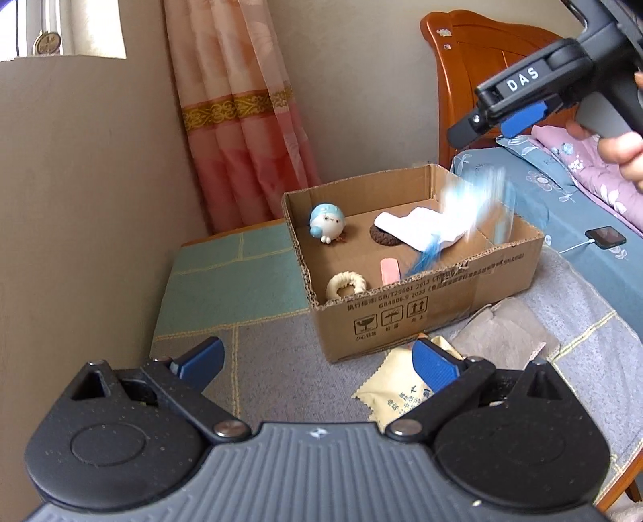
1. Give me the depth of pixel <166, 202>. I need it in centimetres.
49.8 centimetres
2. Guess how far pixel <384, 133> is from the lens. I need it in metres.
1.149 metres
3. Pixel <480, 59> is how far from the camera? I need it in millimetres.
864 millimetres
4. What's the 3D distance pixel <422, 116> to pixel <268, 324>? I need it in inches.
47.3 inches
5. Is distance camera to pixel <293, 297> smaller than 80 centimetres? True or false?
true
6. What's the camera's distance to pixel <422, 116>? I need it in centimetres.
112.8 centimetres
